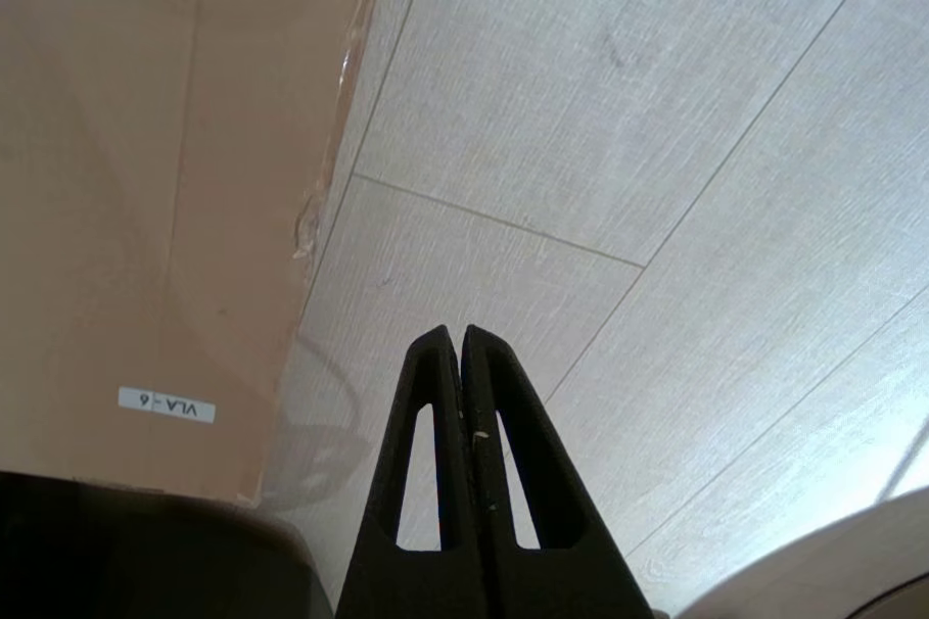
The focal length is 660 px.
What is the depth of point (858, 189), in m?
0.40
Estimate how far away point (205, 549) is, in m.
0.55
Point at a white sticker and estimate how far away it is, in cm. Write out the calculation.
Position in the image: (139, 399)
Edge pixels: (118, 395), (215, 413)
Size in the image = sqrt((215 - 118)^2 + (413 - 395)^2) = 99 px
True size: about 4.0 cm
Distance from the camera = focal length * true size / size in the image = 660 * 4.0 / 99 = 26.7 cm
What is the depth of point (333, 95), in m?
0.21
